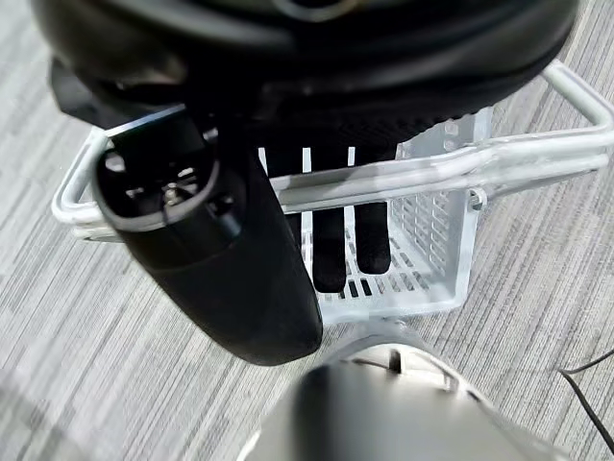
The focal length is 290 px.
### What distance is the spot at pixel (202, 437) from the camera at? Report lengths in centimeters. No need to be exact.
59 centimeters

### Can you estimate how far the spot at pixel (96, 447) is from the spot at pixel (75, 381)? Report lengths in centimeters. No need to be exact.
15 centimeters

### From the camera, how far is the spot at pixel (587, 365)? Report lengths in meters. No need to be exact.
0.51 meters

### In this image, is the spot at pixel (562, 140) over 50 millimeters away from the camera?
yes

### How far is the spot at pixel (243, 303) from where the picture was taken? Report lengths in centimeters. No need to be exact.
6 centimeters

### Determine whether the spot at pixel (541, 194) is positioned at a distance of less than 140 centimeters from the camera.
yes

